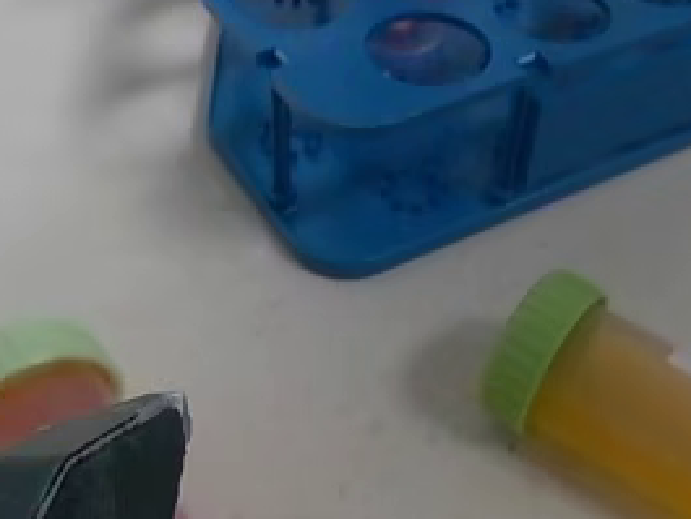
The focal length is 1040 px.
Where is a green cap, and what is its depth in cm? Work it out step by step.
Location: (554, 309)
Edges: (491, 413), (578, 277)
Apparent size = √((578 - 491)² + (413 - 277)²) = 161 px
Real size ≈ 3.2 cm
Distance = focal length × real size / apparent size = 1040 × 3.2 / 161 = 20.7 cm
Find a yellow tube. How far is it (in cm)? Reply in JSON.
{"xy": [598, 395], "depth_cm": 19.6}
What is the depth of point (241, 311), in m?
0.229
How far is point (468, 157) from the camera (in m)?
0.259
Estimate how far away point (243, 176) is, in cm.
25.0
